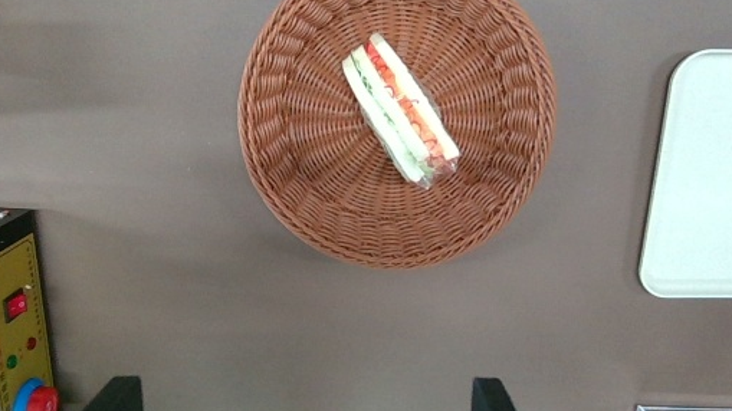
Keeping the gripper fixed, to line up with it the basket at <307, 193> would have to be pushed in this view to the right.
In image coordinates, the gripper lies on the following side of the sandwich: left.
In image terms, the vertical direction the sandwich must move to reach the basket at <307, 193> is down.
